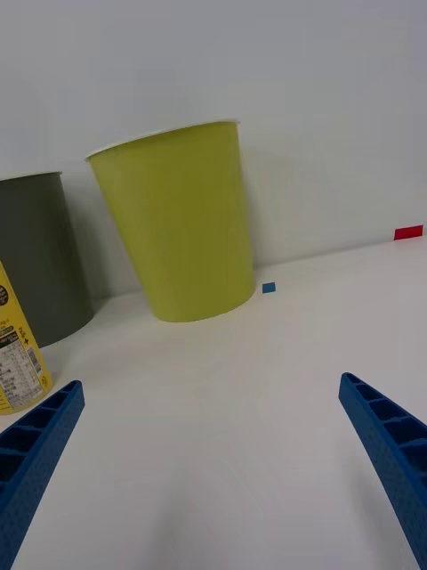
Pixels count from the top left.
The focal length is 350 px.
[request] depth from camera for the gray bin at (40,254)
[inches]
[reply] 18.6 in
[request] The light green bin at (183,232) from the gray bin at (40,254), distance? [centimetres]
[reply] 20.8 cm
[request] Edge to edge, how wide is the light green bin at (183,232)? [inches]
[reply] 6.8 in
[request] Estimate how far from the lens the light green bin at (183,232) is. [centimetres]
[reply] 41.7 cm
